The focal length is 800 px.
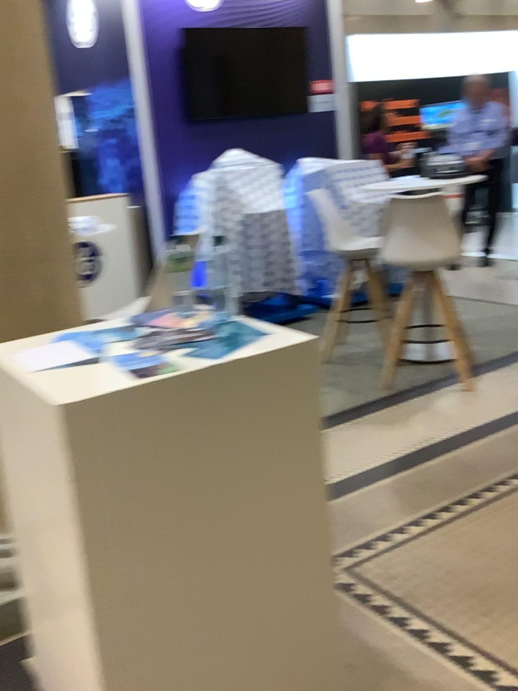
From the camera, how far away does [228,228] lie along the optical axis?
2006mm

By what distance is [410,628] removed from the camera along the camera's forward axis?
242 centimetres

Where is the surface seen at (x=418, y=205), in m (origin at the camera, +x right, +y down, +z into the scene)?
(0.85, -0.74, 4.24)

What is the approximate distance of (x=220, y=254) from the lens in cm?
203

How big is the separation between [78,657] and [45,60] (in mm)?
1660

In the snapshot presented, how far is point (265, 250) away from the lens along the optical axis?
201 cm

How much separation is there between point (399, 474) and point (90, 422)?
2.10 m

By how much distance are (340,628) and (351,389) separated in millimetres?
2130

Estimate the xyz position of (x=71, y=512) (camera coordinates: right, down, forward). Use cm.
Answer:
(-38, 33, 163)

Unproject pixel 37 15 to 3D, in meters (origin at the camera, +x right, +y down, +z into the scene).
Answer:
(-0.66, -0.98, 2.32)

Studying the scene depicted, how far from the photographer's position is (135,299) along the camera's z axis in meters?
2.69

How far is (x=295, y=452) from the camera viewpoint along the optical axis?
181 cm

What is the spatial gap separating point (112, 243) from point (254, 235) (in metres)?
0.76

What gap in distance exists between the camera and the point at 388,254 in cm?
428

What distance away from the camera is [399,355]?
183 inches

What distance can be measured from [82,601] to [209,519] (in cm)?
30

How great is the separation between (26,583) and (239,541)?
69cm

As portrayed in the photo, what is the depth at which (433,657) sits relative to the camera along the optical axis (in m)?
2.27
